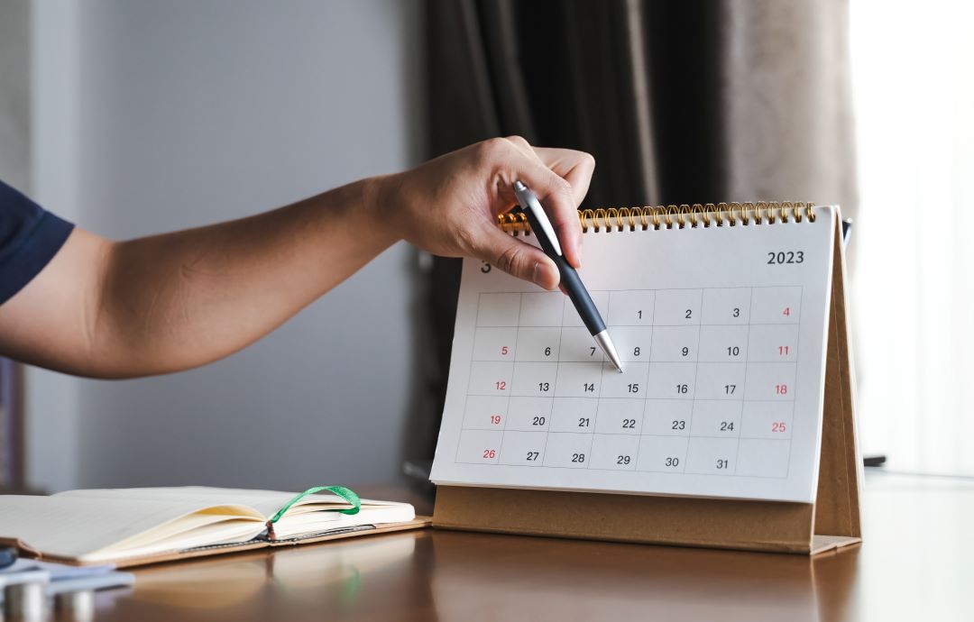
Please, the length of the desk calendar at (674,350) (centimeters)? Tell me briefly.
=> Maybe 22.1cm.
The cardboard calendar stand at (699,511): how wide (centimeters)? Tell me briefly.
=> Just about 22.5cm.
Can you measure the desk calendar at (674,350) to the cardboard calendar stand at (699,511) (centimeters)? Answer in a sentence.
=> They're about 8.8cm apart.
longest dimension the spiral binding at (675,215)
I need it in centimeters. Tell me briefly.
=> About 17.3cm.
